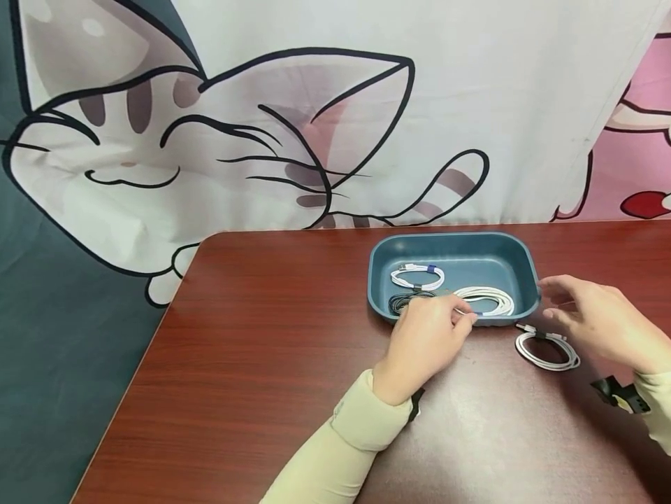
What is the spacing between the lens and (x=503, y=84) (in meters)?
0.36

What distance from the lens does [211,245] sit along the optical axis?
0.73 metres

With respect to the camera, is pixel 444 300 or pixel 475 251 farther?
pixel 475 251

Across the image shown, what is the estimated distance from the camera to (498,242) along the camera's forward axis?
517 millimetres

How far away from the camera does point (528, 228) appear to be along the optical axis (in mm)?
571

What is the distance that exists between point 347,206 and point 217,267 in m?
0.29

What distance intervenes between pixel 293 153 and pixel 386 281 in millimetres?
266

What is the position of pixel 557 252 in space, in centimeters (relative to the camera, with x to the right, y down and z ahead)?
(39.1, 0.0, 52.9)

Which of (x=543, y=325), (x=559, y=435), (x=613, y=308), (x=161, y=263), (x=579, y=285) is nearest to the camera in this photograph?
(x=613, y=308)

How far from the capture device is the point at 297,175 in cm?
53.5

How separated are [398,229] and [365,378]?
0.37 metres

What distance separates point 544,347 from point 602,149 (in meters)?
0.32

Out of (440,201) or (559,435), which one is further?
(440,201)

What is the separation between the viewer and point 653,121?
378 millimetres

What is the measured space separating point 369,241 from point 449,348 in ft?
1.15

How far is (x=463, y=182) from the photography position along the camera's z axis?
50.6 centimetres

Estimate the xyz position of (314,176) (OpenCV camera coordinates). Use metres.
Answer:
(-0.031, -0.132, 0.526)

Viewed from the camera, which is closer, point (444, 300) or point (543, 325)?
point (444, 300)

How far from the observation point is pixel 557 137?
0.41 m

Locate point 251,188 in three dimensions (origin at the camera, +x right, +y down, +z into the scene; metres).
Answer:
(-0.143, -0.122, 0.596)

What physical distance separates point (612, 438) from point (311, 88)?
59.5 cm

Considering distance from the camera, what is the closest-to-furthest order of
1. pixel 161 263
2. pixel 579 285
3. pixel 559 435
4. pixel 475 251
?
pixel 579 285
pixel 559 435
pixel 475 251
pixel 161 263

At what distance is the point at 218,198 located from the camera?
0.62m
